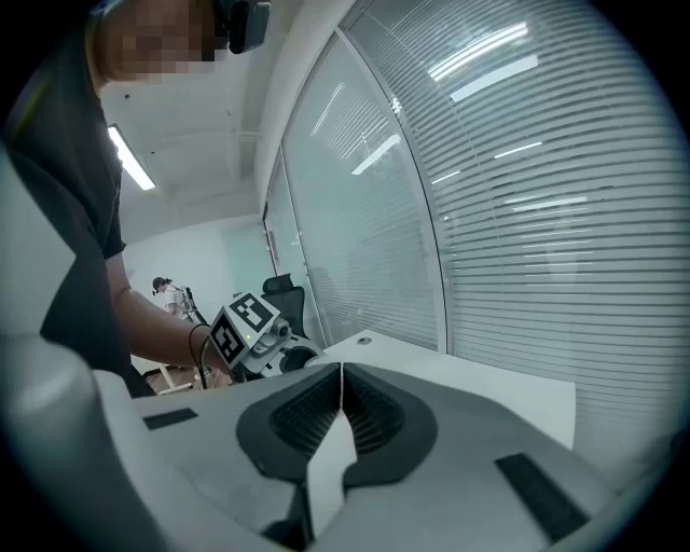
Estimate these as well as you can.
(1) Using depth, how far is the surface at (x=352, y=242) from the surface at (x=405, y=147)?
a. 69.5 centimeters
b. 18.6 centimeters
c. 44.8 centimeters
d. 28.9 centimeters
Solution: c. 44.8 centimeters
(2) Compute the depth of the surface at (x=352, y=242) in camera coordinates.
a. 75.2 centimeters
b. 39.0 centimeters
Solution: a. 75.2 centimeters
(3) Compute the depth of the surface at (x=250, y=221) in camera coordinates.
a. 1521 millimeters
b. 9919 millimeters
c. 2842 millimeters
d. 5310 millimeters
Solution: c. 2842 millimeters
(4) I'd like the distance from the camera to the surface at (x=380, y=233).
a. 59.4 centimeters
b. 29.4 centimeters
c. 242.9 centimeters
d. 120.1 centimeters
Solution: a. 59.4 centimeters
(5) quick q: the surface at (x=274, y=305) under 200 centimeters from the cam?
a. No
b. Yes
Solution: b. Yes
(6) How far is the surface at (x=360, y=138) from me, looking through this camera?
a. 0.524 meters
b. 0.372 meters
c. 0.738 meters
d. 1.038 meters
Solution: a. 0.524 meters
